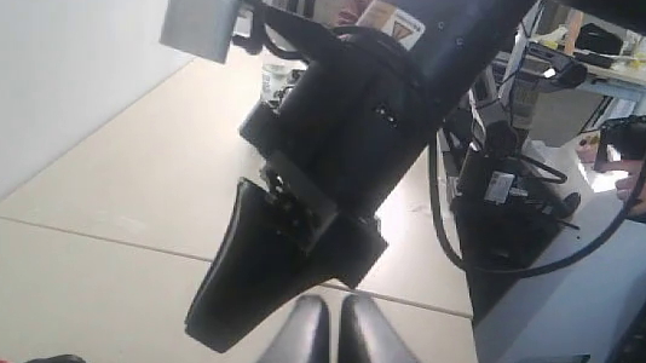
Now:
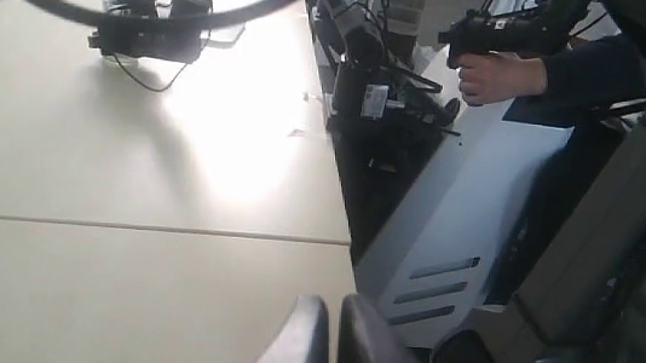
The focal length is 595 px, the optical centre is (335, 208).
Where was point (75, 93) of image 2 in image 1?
[232, 158]
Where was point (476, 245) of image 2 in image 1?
[587, 341]
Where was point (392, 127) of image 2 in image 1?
[512, 214]
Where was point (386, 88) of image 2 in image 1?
[511, 177]
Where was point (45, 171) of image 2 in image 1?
[207, 221]
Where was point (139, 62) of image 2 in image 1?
hidden
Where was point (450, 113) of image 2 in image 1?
[569, 206]
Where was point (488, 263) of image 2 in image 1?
[598, 362]
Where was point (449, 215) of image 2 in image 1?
[561, 308]
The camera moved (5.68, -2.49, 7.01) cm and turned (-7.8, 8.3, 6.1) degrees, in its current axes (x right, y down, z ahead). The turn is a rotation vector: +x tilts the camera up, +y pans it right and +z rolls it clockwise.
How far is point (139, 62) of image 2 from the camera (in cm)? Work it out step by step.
Same point in image 1: hidden, so can't triangulate
Estimated depth ≈ 109.9 cm
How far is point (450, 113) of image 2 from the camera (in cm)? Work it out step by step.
Same point in image 1: (569, 206)
Lens distortion: small
Corrected for the turn = (569, 206) rotated by (7.8, -8.3, -6.1) degrees = (471, 107)
Shift in x = 471 - 450 = 21 px
Pixels from centre = 471 - 335 = 136 px
Depth = (focal length × move right - pixels from centre × move ahead) / shift = (595 × 5.68 - 136 × 7.01) / 21 = (3379.6 - 953.36) / 21 = 2426.24 / 21 = 115.5 cm
